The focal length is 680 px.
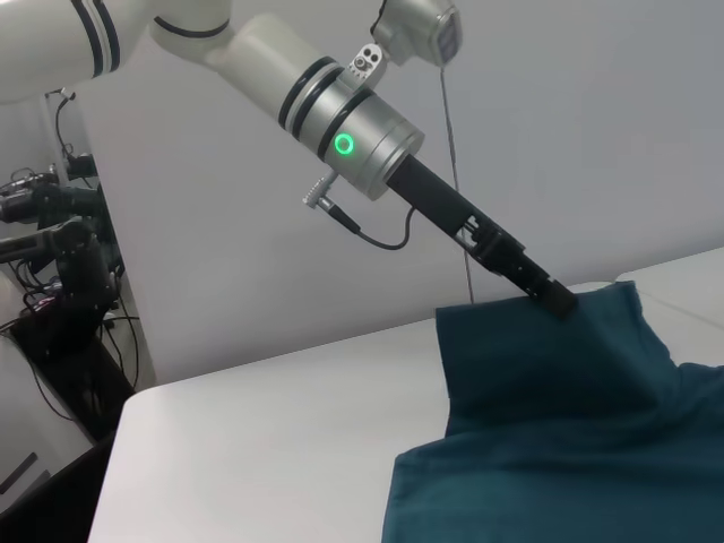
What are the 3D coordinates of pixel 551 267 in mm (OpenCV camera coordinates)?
(241, -8, 907)

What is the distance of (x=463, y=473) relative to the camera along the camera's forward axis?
19.65 inches

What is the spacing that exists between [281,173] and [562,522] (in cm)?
50.9

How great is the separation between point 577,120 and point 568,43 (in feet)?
0.303

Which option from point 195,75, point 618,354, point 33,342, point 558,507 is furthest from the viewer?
point 33,342

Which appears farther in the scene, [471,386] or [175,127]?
[175,127]

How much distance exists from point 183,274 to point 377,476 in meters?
0.385

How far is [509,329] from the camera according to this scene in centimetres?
55.7

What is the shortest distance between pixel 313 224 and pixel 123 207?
0.214 meters

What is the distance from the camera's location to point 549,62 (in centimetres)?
82.9

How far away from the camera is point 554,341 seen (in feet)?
1.803

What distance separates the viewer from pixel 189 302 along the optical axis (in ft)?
2.675

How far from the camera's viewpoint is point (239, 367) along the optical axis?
2.648 feet

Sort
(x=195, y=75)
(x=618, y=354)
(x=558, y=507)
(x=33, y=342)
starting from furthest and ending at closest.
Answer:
(x=33, y=342) > (x=195, y=75) > (x=618, y=354) > (x=558, y=507)

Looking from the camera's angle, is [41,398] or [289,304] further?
[41,398]

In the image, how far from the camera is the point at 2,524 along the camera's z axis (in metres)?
0.660

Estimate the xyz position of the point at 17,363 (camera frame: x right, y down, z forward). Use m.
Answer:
(-0.786, 0.202, 1.548)

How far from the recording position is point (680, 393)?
0.552m

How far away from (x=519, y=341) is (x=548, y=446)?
0.278 ft

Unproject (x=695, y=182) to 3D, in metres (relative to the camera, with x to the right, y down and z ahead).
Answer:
(0.427, -0.119, 0.905)

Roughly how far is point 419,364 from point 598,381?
210mm

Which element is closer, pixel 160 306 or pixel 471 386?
pixel 471 386

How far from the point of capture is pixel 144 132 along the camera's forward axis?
29.51 inches
